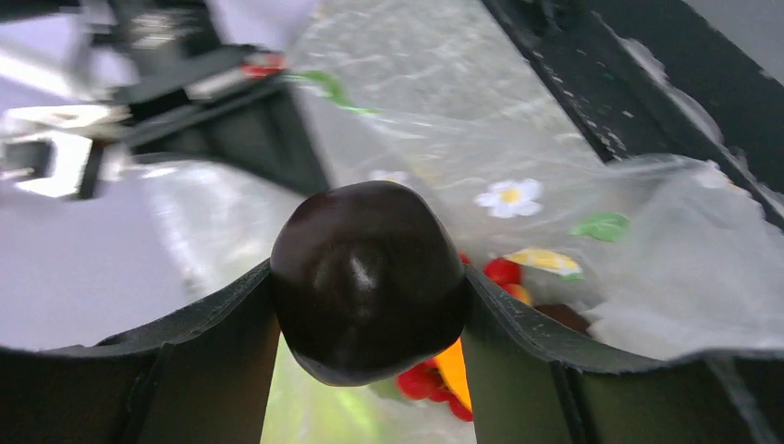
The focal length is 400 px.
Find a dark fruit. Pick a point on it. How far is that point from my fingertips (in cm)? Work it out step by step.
Where the fingertips would meet: at (374, 271), depth ≈ 14.9 cm
Dark fruit: at (368, 282), depth ≈ 10.8 cm
Forward = object depth - fingertip depth = 10.8 - 14.9 = -4.1 cm
Right of the fingertips ≈ 0.0 cm
Down from the fingertips ≈ -0.2 cm
Total distance = sqrt(forward^2 + right^2 + down^2) = sqrt((-4.1)^2 + 0.0^2 + (-0.2)^2) = 4.1 cm
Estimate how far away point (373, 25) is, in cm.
57.2
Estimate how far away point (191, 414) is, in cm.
7.5
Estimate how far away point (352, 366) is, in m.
0.113
